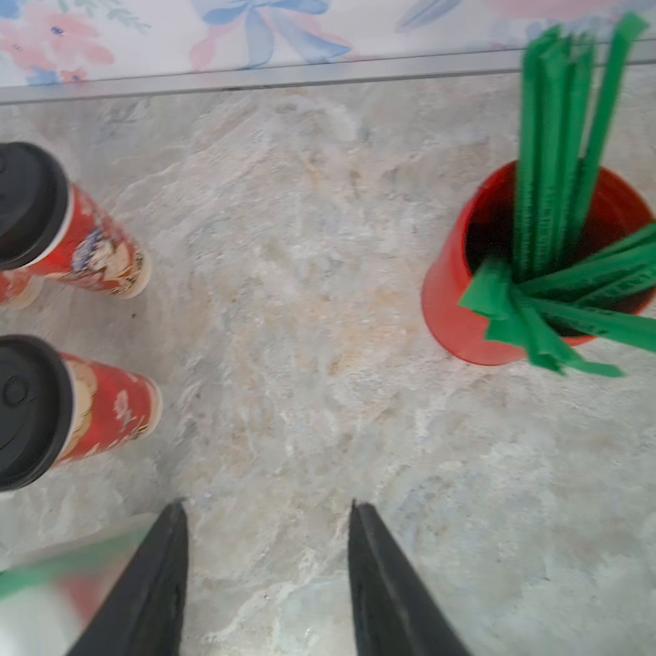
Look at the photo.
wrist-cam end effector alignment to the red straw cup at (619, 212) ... Right: 202mm, then up: 10mm.
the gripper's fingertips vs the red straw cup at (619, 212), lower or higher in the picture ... Lower.
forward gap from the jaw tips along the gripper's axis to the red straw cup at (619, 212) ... 184mm.
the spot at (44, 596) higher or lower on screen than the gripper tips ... Lower.
